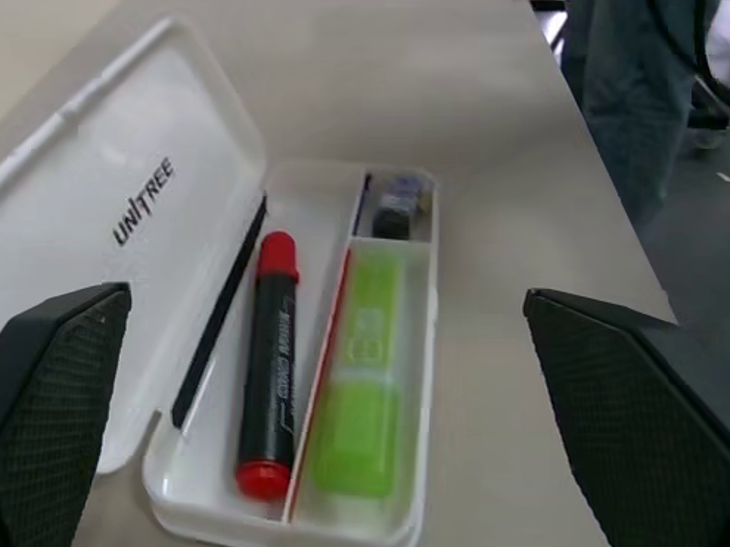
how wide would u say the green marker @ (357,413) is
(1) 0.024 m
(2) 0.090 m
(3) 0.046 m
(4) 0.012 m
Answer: (1)
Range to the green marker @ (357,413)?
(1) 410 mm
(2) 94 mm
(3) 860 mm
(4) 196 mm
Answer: (4)
